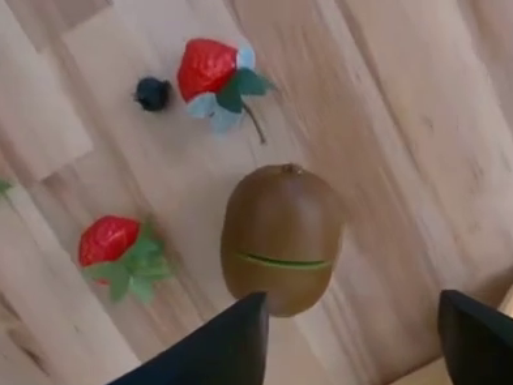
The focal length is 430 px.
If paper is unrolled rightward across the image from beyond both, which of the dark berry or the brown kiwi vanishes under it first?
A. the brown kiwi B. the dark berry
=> B. the dark berry
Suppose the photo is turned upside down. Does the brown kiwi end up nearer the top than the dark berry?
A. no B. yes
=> B. yes
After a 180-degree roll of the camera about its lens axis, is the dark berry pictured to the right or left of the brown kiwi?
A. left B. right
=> B. right
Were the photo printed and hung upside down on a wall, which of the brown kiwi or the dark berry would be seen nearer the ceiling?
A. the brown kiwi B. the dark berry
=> A. the brown kiwi
